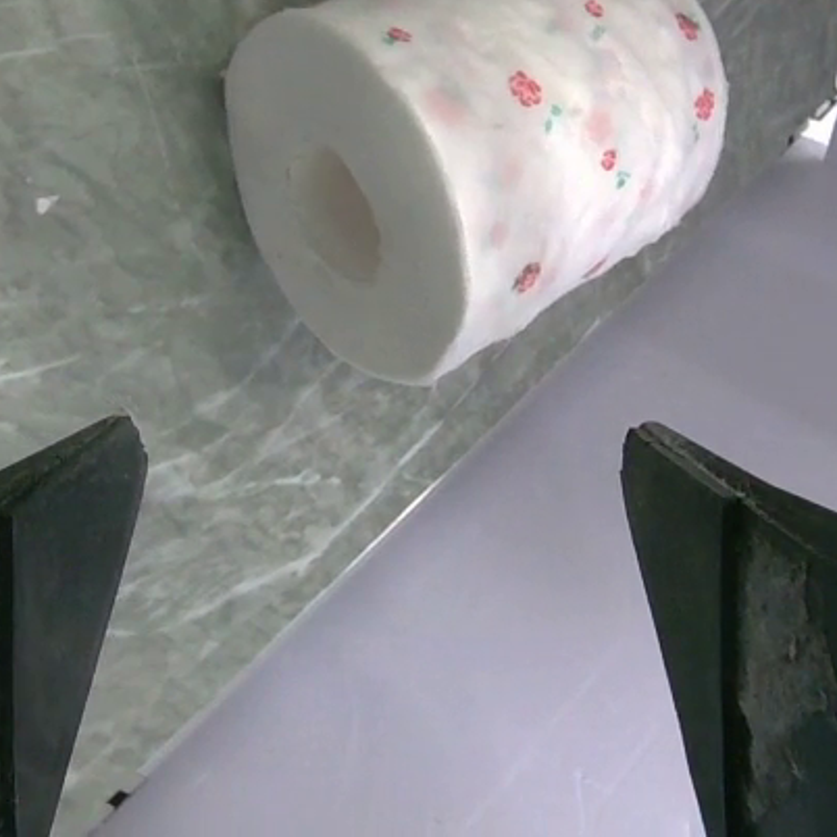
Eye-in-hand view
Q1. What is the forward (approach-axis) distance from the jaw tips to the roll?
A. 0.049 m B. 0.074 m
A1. B

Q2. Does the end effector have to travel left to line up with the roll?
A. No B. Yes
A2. A

